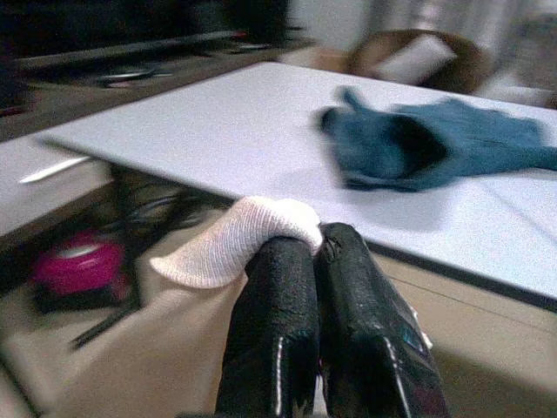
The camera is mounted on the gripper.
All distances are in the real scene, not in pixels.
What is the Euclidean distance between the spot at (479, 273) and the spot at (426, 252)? ~1.8 inches
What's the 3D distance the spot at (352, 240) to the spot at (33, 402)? They're about 41.6 inches apart.
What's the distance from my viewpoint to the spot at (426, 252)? Around 12.3 inches.
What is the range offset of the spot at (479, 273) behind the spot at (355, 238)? 8.3 inches, approximately.
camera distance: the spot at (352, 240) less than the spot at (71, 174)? yep
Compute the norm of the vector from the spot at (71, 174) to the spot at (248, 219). Looks like 37.5 inches.
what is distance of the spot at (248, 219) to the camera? Roughly 3.3 inches.
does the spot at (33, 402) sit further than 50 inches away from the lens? nope
